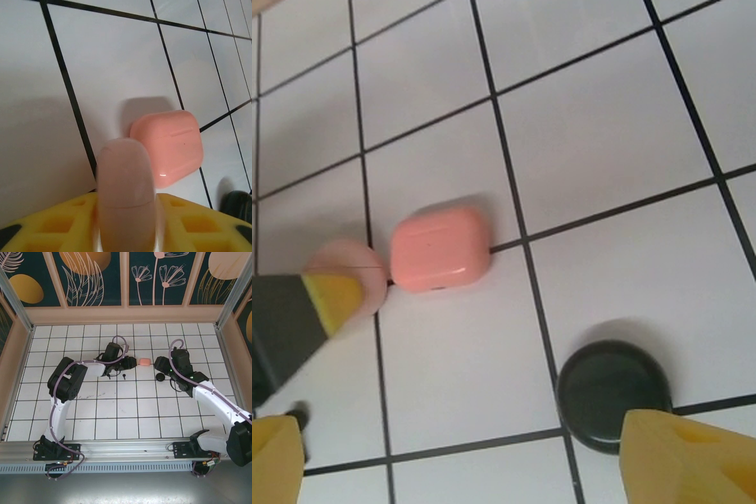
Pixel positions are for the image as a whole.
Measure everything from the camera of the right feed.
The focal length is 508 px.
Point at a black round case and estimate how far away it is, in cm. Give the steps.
Position in the image: (614, 395)
Endpoints: (566, 426), (654, 359)
Span in the image = √((654 - 566)² + (426 - 359)²) = 111 px
Physical span ≈ 4.9 cm
Depth = focal length × physical span / span in the image = 508 × 4.9 / 111 = 22.4 cm
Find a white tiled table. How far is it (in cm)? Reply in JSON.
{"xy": [616, 132], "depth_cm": 27.3}
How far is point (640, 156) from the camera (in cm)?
26.3
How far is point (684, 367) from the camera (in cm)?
22.4
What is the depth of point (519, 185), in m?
0.29
